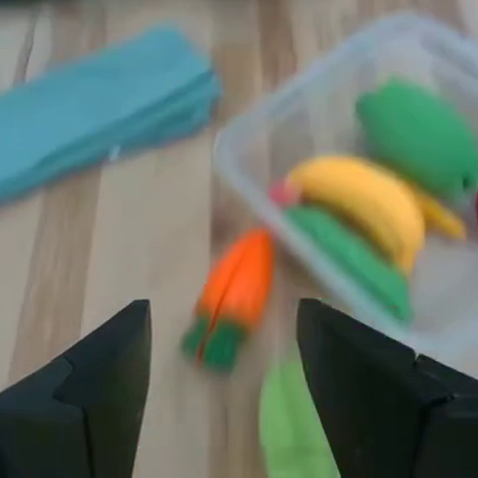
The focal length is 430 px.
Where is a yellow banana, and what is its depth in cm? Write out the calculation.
Location: (340, 181)
Edges: (314, 160), (422, 241)
Apparent size = √((422 − 314)² + (241 − 160)²) = 135 px
True size ≈ 8.2 cm
Depth = focal length × true size ÷ apparent size = 430 × 8.2 ÷ 135 = 26.1 cm
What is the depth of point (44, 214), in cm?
33.5
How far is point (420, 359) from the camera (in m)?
0.072
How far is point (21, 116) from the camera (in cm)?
36.2
